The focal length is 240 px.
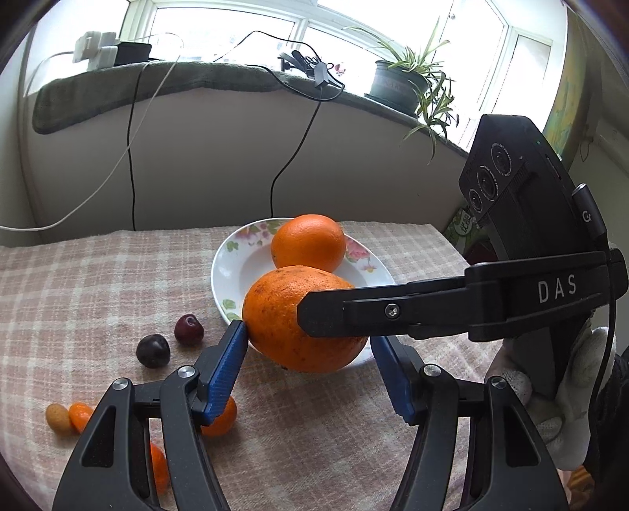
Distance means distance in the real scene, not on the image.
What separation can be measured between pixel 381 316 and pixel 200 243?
0.765 feet

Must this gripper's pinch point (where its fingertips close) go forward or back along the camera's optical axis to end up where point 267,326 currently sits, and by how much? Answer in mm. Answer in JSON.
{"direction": "back", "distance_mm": 25}

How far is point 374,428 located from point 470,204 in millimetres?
185

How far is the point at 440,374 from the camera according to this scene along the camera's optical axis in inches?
2.72

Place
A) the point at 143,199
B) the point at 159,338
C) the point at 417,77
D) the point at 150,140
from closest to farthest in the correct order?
the point at 159,338 → the point at 150,140 → the point at 143,199 → the point at 417,77

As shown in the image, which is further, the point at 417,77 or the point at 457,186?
the point at 457,186

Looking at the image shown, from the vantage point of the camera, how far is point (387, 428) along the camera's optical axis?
0.506 ft

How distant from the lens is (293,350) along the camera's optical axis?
10.2cm

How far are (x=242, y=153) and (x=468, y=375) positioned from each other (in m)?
0.436

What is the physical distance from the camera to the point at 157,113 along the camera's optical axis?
0.788 ft

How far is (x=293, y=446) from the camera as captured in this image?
132 millimetres

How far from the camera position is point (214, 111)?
280mm

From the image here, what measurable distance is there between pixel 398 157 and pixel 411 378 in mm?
520

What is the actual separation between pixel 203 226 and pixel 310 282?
347 mm

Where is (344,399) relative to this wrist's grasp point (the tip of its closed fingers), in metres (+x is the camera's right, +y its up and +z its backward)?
(0.028, -0.076, -0.040)

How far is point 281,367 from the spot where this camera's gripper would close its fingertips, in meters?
0.073

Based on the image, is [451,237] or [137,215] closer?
[137,215]

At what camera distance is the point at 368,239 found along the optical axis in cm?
35.9

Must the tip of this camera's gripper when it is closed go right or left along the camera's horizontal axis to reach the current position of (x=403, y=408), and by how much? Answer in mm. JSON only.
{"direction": "right", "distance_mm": 32}

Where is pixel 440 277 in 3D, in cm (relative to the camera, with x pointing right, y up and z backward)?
(20.7, -2.5, -34.5)

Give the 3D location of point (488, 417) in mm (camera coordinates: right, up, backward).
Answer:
(56, -48, -48)

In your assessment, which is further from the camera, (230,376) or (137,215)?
(137,215)

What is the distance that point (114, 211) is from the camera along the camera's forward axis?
0.294 metres

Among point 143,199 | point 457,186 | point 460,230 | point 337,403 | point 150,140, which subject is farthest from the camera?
point 460,230

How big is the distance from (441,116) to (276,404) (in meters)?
0.468

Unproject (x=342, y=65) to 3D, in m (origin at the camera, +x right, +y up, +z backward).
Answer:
(0.152, 0.922, -0.849)

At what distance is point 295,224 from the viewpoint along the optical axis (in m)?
0.215
